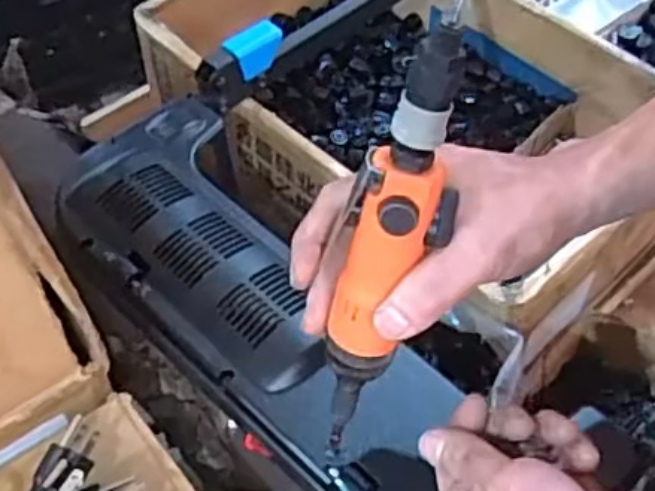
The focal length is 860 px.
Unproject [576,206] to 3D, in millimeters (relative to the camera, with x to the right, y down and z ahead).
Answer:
(130, -20, 441)

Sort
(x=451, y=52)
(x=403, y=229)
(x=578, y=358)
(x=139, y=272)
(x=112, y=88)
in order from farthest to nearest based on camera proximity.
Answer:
1. (x=112, y=88)
2. (x=578, y=358)
3. (x=139, y=272)
4. (x=403, y=229)
5. (x=451, y=52)

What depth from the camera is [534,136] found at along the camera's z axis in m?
0.94

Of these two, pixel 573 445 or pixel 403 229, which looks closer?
pixel 403 229

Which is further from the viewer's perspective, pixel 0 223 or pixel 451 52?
pixel 0 223

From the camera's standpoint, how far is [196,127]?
0.73 meters

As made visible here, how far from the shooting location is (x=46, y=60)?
1.78 m

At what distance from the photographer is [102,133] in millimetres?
1064

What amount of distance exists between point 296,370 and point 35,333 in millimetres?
166

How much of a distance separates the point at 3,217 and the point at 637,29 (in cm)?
88.0

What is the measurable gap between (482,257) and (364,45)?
67.3 cm

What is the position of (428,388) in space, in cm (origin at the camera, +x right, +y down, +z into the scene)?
(7.0, 9.8, 58.8)

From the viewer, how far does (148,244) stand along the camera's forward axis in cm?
65.5

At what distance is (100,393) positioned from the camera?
57.2 cm

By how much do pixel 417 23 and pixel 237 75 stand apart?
38.4cm

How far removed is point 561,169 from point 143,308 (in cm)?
33.2

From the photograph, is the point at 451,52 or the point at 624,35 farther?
the point at 624,35

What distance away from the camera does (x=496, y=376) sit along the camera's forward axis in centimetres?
70.9

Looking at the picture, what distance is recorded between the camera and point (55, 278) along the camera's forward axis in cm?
48.5

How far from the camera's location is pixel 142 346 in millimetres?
669

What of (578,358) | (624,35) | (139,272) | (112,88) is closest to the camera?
(139,272)

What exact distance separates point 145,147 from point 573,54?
18.88 inches

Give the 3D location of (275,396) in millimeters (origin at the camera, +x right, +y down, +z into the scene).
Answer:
(-34, 100, 580)
